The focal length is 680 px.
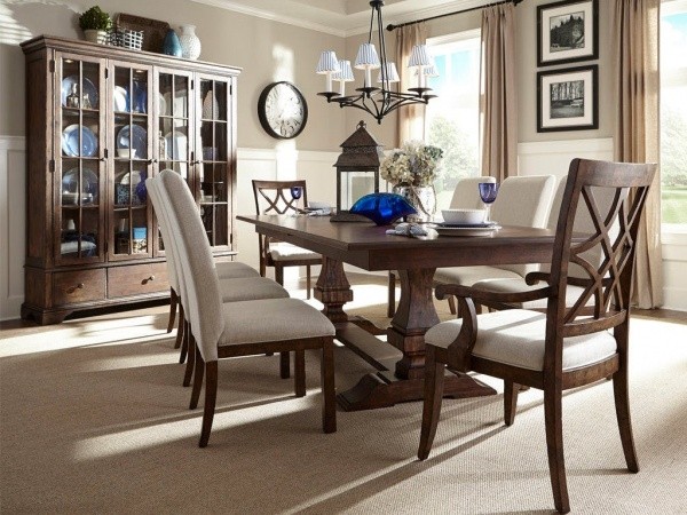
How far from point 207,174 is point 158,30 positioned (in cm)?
123

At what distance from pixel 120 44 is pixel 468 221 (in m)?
3.51

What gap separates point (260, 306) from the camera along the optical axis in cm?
263

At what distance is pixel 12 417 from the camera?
8.78 ft

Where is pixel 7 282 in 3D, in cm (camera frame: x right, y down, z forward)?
(-234, 17, 475)

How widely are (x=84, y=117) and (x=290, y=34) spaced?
261 centimetres

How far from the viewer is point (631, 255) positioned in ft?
6.86

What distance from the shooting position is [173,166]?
5180 millimetres

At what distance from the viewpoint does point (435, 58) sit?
21.6 feet

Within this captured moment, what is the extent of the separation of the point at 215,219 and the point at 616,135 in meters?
3.16

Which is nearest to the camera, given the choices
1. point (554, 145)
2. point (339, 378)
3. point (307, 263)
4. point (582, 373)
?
point (582, 373)

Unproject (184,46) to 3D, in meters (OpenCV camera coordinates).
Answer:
(-1.27, -1.69, 5.44)

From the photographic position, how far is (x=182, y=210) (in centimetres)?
228

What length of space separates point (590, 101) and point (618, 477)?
13.0ft

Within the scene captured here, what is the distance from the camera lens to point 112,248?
15.9ft

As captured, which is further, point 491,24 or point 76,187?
point 491,24

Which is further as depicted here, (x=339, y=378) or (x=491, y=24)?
(x=491, y=24)

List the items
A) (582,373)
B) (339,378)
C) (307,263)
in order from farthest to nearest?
1. (307,263)
2. (339,378)
3. (582,373)

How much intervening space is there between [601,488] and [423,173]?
1.47m

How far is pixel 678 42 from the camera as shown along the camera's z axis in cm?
510

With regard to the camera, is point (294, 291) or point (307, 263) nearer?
point (307, 263)

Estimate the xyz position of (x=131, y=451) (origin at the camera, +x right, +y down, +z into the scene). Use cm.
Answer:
(-73, 66, 233)

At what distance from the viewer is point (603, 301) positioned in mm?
2025
